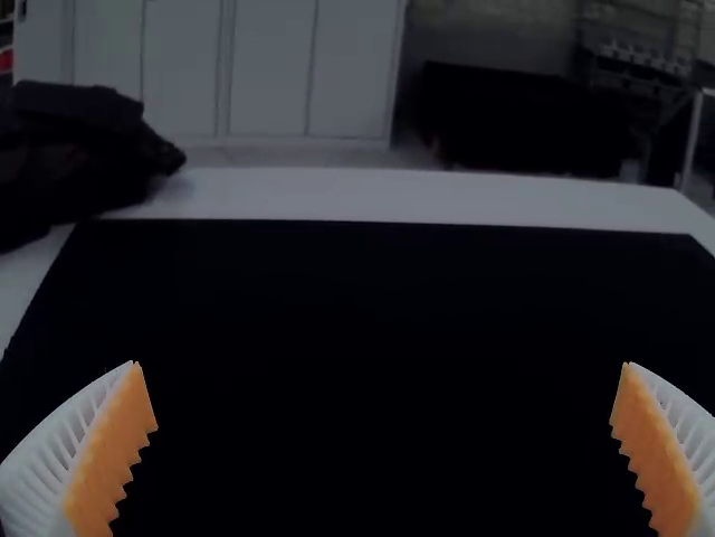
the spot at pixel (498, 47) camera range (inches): 157.8
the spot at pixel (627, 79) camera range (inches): 152.7
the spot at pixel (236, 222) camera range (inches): 31.5
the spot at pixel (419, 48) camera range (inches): 154.7
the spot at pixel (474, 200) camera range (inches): 39.2
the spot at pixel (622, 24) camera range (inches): 155.3
